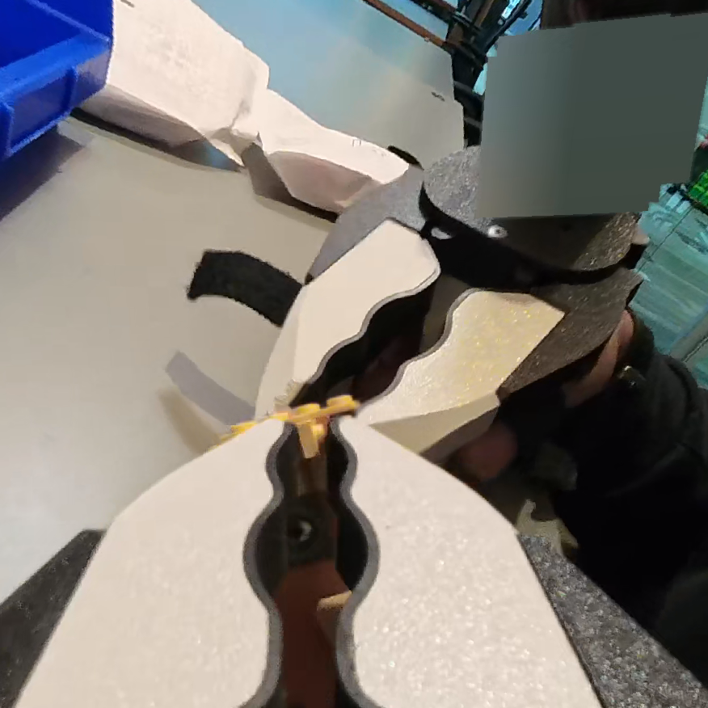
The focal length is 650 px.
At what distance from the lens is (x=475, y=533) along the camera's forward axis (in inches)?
3.63

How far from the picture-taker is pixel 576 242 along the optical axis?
22.2 centimetres

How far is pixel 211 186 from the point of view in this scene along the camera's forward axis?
1.452 feet

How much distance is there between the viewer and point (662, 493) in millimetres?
332

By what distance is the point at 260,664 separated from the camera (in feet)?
0.223

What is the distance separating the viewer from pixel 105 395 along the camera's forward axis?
24.0cm

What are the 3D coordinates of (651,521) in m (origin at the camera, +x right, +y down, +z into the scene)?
(0.157, 0.093, 0.342)

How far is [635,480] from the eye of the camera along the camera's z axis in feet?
1.084

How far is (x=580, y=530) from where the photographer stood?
1.147 feet

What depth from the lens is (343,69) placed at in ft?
3.844
